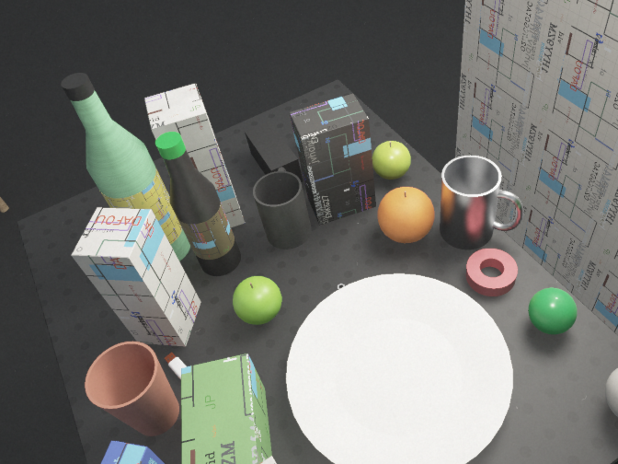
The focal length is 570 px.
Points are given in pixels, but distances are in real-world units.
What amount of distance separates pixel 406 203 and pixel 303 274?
0.578 feet

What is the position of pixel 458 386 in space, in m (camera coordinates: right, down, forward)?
(0.177, 0.183, 0.665)

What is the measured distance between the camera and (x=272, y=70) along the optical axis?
233.3 centimetres

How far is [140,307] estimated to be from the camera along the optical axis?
70.0cm

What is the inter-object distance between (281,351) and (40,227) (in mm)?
479

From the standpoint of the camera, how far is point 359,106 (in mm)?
761

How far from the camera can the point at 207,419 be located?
0.59m

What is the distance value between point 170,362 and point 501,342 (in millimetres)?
415

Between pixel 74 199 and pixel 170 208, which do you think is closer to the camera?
pixel 170 208

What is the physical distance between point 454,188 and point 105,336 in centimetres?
52.4

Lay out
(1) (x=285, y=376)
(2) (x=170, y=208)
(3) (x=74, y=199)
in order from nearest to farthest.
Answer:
(1) (x=285, y=376)
(2) (x=170, y=208)
(3) (x=74, y=199)

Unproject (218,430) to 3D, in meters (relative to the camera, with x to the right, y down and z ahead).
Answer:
(-0.091, 0.201, 0.585)

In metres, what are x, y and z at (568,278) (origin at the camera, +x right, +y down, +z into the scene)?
(0.592, 0.106, 1.260)

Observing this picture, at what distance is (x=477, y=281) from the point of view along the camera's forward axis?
2.414ft

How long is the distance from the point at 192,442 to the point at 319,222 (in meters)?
0.38

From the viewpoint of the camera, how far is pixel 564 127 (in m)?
1.05

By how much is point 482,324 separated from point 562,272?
686 millimetres

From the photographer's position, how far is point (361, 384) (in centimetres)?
68.6

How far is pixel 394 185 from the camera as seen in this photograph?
896 millimetres

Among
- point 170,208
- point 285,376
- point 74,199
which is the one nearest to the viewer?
point 285,376

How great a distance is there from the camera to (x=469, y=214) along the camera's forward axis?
737 millimetres
